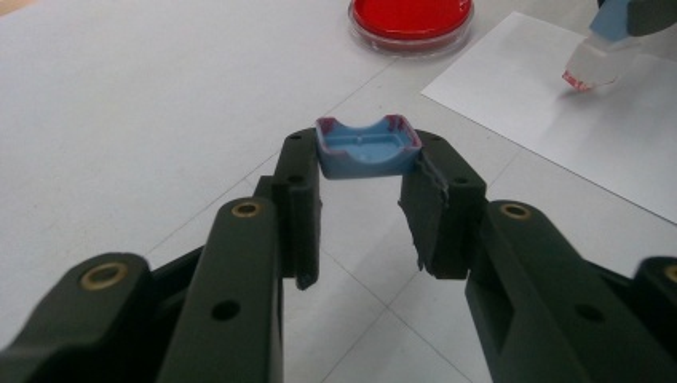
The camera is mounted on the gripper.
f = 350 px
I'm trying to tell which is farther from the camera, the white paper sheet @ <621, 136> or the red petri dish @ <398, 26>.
red petri dish
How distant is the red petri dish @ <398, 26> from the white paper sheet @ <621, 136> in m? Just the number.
0.134
